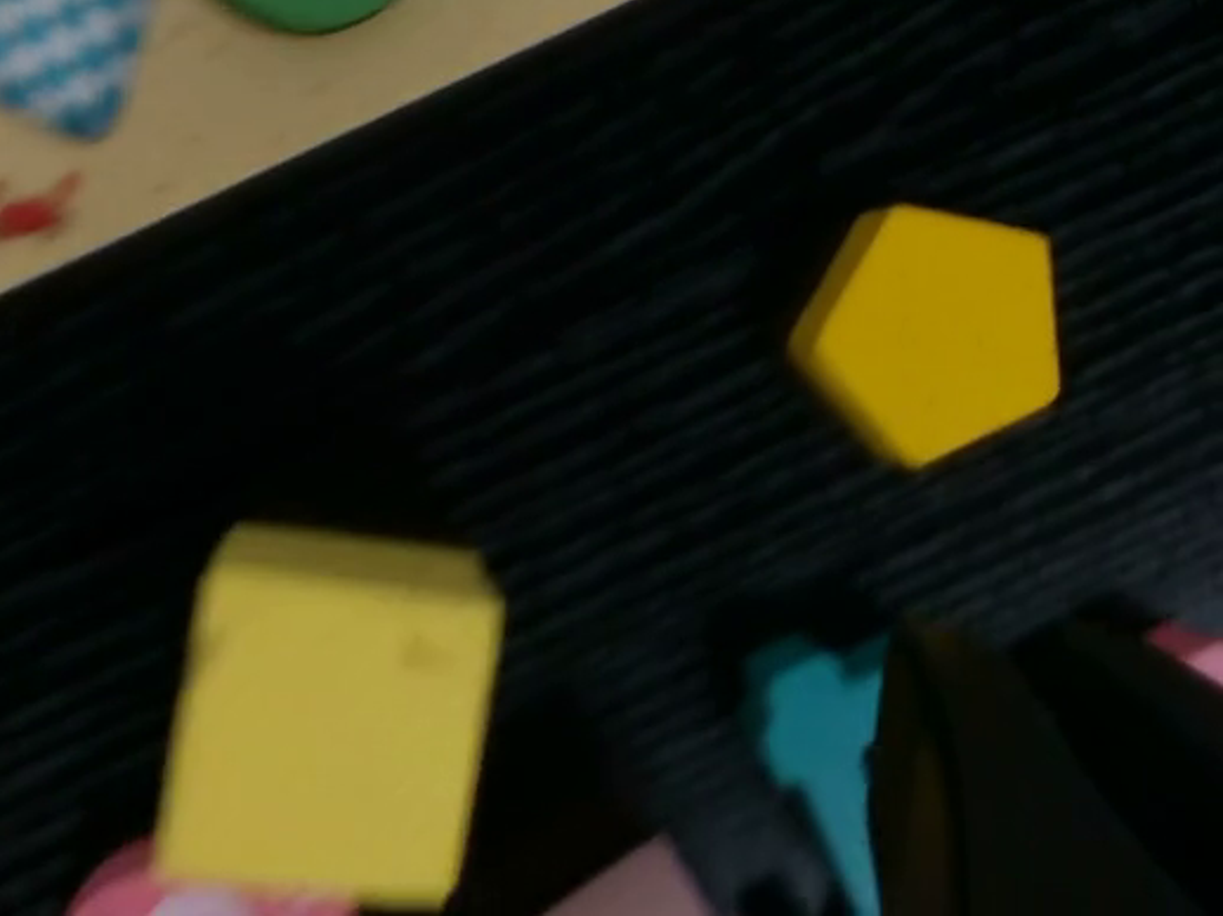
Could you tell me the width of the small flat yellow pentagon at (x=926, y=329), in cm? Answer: I'd say 3.6 cm.
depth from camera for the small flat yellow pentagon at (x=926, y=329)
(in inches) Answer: Approximately 7.9 in.
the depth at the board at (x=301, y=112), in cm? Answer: Roughly 22.5 cm.
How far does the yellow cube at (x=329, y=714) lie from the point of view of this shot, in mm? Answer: It's roughly 187 mm from the lens.
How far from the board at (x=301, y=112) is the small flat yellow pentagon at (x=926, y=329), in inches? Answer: I get 3.9 in.
